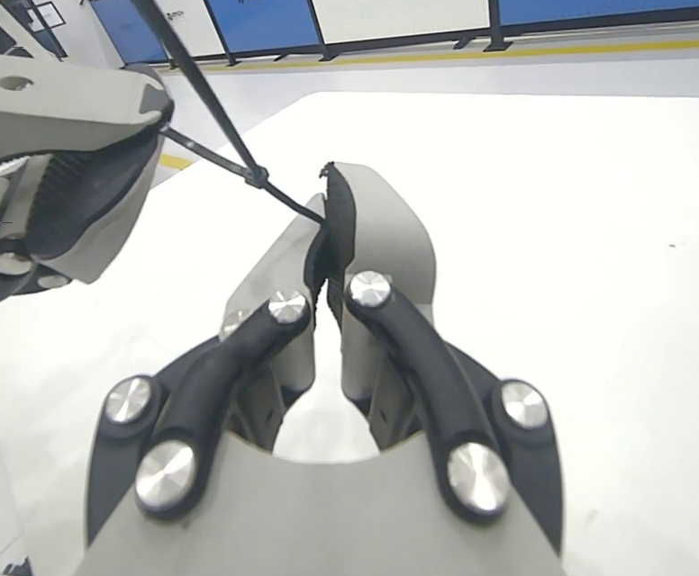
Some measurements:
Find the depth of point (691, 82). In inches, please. Approximately 56.2 inches.
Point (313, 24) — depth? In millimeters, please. Approximately 2756 millimeters.
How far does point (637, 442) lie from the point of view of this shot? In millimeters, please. Approximately 210 millimeters.
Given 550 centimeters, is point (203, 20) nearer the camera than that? Yes.
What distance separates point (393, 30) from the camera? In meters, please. Approximately 2.466 meters.
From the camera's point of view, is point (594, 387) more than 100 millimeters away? Yes.
